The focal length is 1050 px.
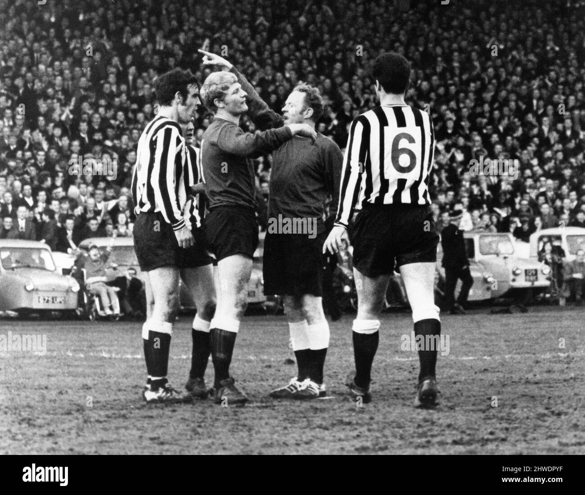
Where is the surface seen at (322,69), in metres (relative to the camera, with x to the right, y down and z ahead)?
(0.65, -3.82, 22.44)

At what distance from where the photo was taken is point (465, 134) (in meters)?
21.2

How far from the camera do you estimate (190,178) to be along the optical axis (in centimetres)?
686

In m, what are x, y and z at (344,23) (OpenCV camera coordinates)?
(1.15, -4.91, 22.95)

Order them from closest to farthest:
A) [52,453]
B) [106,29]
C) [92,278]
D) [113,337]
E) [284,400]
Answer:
[52,453], [284,400], [113,337], [92,278], [106,29]

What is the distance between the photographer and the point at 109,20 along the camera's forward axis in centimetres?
2219

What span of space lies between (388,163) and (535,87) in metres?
17.6

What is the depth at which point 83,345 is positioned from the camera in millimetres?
11688

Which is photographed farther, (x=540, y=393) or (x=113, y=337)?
(x=113, y=337)

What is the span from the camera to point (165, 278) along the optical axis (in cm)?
668

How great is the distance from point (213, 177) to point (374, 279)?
4.04 ft

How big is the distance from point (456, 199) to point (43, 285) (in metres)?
8.35

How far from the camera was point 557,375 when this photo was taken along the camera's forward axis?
807 centimetres

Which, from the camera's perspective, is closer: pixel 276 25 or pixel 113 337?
pixel 113 337

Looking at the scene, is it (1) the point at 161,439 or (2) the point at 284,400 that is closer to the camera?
(1) the point at 161,439

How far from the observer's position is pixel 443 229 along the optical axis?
17266 mm

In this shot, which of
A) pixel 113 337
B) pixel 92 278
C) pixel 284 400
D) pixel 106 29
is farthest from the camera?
pixel 106 29

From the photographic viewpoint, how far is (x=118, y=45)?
860 inches

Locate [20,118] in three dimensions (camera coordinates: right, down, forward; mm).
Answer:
(-5231, -2488, 20141)

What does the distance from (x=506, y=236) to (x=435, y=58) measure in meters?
4.86

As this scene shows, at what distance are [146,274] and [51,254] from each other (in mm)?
10904

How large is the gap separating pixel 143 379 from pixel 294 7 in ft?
52.9

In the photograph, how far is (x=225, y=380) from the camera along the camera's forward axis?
6.69 meters
